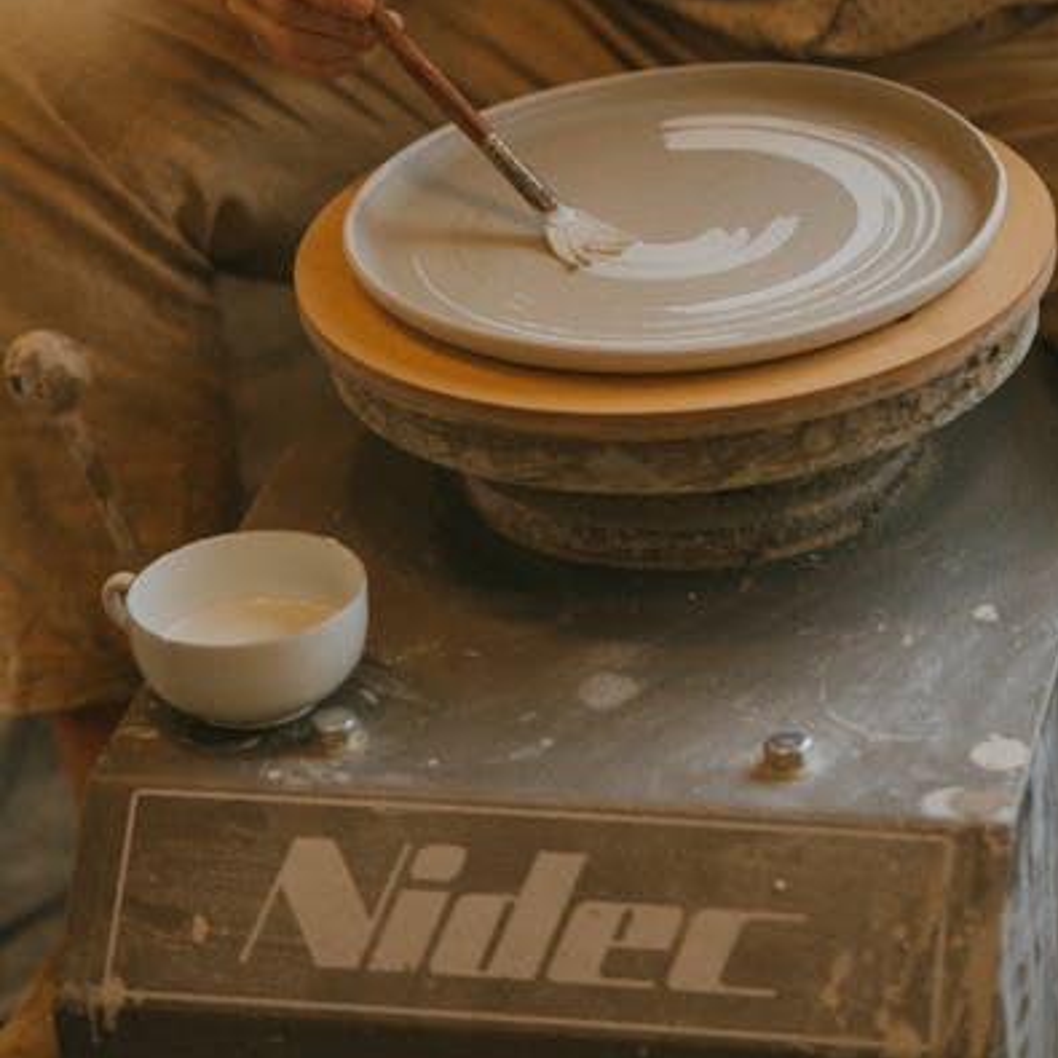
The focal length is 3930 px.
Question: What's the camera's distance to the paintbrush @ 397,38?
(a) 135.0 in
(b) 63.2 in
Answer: (b) 63.2 in

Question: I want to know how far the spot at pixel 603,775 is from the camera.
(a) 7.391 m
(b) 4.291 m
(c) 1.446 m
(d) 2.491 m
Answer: (c) 1.446 m

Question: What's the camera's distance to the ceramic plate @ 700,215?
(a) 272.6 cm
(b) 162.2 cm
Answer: (b) 162.2 cm

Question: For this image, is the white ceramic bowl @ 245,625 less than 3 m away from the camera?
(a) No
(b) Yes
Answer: (b) Yes

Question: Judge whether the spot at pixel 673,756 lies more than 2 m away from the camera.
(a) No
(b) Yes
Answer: (a) No

